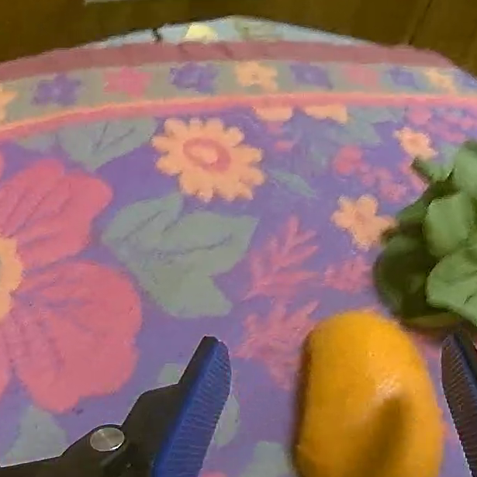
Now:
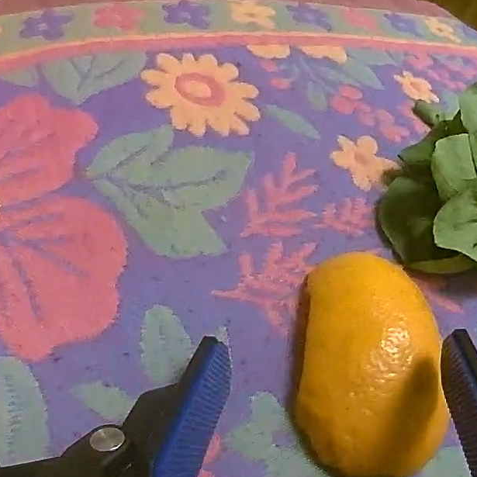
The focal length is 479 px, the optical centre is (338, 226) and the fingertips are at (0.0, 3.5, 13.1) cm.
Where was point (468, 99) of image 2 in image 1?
[461, 159]
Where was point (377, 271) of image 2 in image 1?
[374, 327]
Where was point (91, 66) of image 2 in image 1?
[104, 133]
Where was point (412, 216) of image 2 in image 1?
[409, 273]
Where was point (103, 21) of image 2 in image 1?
[114, 86]
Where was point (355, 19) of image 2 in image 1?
[356, 75]
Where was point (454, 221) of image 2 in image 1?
[448, 277]
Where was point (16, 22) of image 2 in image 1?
[31, 86]
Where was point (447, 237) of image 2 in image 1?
[441, 294]
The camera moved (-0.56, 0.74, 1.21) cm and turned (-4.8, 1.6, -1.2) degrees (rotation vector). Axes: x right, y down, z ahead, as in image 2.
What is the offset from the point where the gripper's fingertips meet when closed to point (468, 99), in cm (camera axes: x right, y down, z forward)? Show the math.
Match in image 1: (461, 159)
Lens distortion: too large to triangulate
Depth by eye ≈ 18.2 cm
Right of the camera ≈ 5.2 cm
Down from the camera ≈ -5.1 cm
Offset = (right, down, depth) − fingertips = (5.2, -5.1, 18.2) − (0.0, 3.5, 13.1) = (5.2, -8.6, 5.1) cm
If I closed now, would that point be between the fingertips? no
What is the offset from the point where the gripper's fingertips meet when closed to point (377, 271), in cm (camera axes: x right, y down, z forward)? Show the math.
Match in image 1: (374, 327)
Lens distortion: small
With the camera's turn undone = (374, 327) rotated by (4.8, -1.6, 1.2) degrees = (358, 286)
Parallax in x = 358 − 377 = -19 px
Pixels from centre = 358 − 338 = 20 px
Depth = (focal length × move right − pixels from centre × move ahead) / parallax = (479 × (-0.56) − 20 × 1.21) / (-19) = (-268.24 − 24.2) / (-19) = -292.44 / (-19) = 15.4 cm
Right of the camera = (x − centre x) × depth / focal length = (377 − 338) × 15.4 / 479 = 1.3 cm
Down from the camera = (y − centre y) × depth / focal length = (271 − 226) × 15.4 / 479 = 1.4 cm
Offset = (right, down, depth) − fingertips = (1.3, 1.4, 15.4) − (0.0, 3.5, 13.1) = (1.3, -2.1, 2.3) cm
If I closed now, would that point be between the fingertips? no
